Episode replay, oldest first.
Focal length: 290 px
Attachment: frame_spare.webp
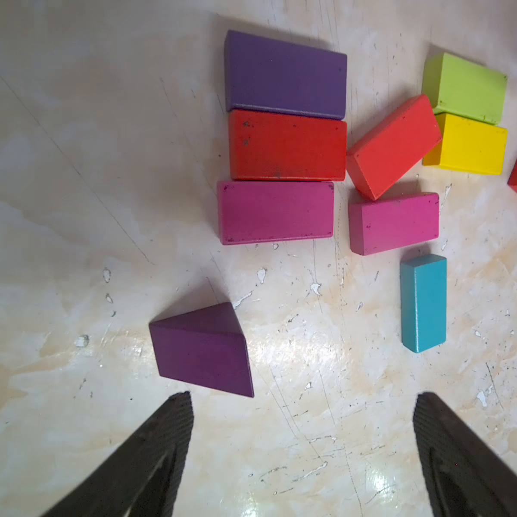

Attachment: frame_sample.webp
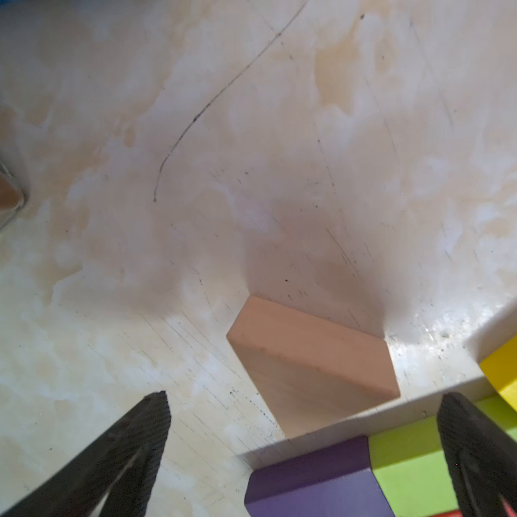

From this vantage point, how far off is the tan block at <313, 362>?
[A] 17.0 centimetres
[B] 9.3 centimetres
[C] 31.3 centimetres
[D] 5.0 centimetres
[B] 9.3 centimetres
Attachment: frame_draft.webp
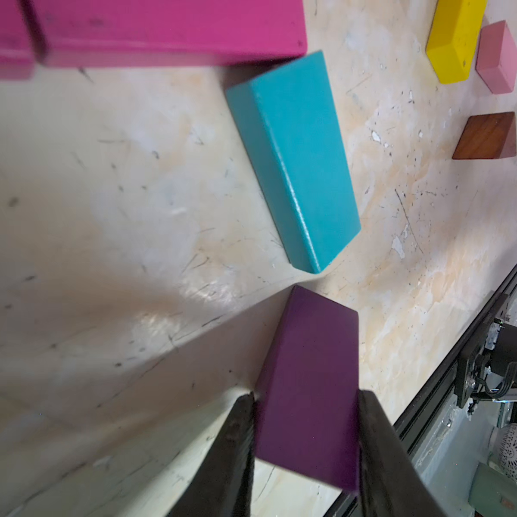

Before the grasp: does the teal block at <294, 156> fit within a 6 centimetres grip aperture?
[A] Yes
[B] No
[A] Yes
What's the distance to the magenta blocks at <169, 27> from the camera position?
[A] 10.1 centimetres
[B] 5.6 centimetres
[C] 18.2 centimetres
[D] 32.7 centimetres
[B] 5.6 centimetres
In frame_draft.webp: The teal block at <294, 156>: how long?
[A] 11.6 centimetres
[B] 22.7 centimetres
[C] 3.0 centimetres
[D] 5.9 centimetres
[D] 5.9 centimetres
